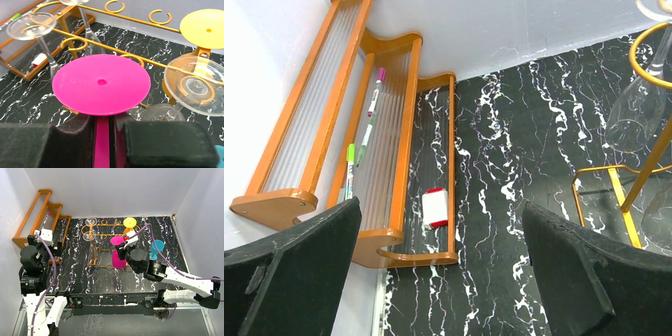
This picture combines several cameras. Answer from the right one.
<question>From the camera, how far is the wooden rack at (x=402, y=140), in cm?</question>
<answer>47.7 centimeters, roughly.</answer>
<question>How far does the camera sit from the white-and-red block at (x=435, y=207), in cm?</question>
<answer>54.5 centimeters or so.</answer>
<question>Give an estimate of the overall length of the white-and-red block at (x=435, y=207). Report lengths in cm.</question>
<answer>It's 8.0 centimeters long.</answer>
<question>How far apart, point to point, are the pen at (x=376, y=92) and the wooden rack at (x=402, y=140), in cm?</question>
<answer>About 16.4 centimeters, straight-line.</answer>
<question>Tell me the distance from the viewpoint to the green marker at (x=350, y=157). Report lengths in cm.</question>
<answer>I'd estimate 49.3 centimeters.</answer>
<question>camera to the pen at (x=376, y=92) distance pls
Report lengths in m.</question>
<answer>It's about 0.575 meters away.</answer>
